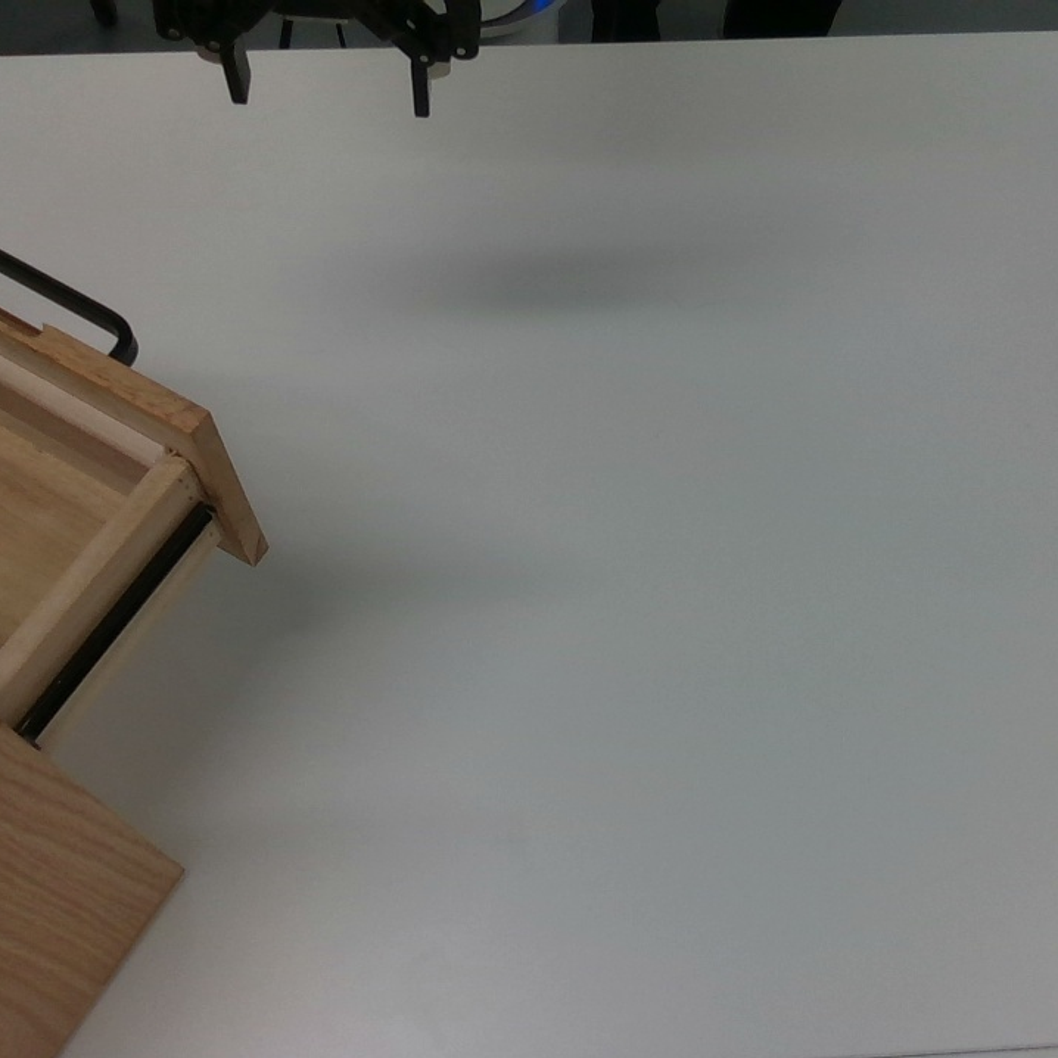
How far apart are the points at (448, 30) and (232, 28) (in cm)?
10.3
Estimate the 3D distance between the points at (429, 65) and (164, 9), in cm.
12.5
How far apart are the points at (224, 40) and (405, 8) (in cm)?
8.9
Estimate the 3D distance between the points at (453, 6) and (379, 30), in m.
0.037
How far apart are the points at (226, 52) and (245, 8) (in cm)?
4.0
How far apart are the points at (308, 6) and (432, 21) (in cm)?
6.0
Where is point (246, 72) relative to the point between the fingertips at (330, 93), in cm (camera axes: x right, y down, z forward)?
-4.2, -0.9, -0.4
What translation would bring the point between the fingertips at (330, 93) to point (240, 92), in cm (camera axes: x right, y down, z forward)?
-4.3, 0.3, -1.2
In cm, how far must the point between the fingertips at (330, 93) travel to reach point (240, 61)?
4.6
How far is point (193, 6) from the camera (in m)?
0.624
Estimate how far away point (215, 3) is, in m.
0.631
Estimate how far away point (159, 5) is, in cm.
60.7
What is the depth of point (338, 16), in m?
0.611
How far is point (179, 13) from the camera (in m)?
0.612
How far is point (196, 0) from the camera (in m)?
0.626
